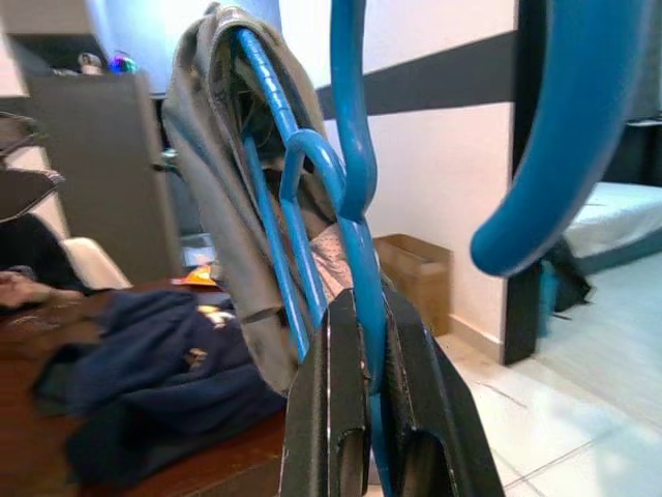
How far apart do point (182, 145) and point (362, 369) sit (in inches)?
5.50

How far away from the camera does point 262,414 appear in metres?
0.45

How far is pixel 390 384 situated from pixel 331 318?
1.7cm

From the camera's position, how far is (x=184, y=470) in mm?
415

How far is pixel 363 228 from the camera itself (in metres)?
0.08

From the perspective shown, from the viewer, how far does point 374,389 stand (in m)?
0.08

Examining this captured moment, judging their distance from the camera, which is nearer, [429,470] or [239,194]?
[429,470]

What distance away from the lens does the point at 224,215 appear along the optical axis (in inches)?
6.90

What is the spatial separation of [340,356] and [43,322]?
0.96 metres

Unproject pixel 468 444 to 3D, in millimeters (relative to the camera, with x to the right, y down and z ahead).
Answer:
(22, 31, 64)

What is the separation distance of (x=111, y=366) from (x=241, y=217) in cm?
38.5

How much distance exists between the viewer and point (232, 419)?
439 mm

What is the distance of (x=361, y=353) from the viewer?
0.08m

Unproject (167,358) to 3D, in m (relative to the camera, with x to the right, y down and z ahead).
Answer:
(-0.175, 0.129, 0.474)

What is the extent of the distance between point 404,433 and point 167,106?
0.529ft

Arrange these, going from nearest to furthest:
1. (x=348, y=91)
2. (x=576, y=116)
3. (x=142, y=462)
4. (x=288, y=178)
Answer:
(x=576, y=116) → (x=348, y=91) → (x=288, y=178) → (x=142, y=462)

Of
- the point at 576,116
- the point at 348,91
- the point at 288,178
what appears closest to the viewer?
the point at 576,116

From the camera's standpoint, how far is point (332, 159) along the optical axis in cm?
9.7

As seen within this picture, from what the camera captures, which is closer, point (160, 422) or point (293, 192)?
point (293, 192)

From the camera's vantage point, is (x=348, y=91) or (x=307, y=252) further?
(x=307, y=252)

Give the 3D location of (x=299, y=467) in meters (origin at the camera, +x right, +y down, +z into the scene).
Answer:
(-0.004, 0.033, 0.063)

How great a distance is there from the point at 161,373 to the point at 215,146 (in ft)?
1.22

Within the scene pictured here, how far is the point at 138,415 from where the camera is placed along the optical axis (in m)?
0.43
